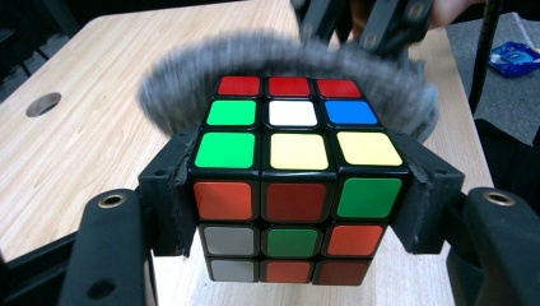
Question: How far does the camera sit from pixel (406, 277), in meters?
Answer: 0.175 m.

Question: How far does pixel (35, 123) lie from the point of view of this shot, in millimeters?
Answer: 360 mm.

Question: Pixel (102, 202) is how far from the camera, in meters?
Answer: 0.071 m.

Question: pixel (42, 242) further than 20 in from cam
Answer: No.

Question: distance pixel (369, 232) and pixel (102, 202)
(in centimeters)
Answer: 7.8 cm.

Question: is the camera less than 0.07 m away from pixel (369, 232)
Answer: No.

